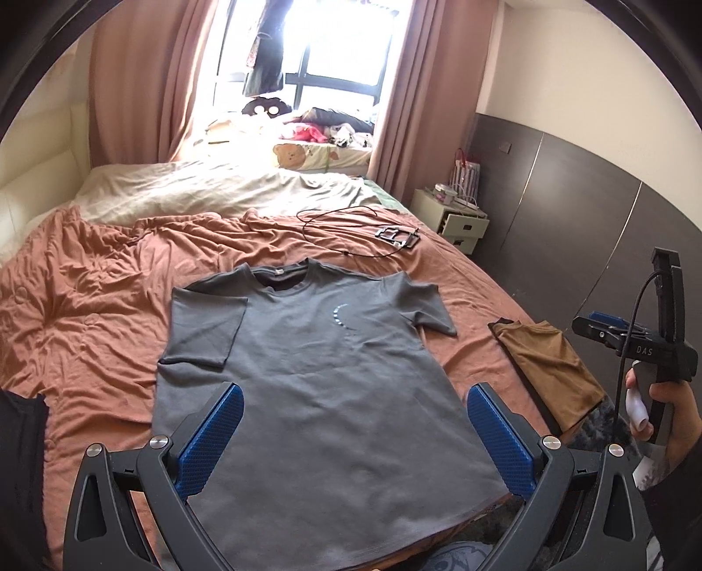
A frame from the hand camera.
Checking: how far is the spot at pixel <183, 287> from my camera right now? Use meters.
Around 0.604 m

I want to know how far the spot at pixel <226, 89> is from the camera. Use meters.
Around 1.527 m

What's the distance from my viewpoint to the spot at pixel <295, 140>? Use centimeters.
Around 150.7 cm

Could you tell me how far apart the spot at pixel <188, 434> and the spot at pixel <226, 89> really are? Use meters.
Around 2.546 m

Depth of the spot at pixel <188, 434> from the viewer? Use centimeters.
Around 7.2 cm

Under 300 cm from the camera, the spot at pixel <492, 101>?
Yes

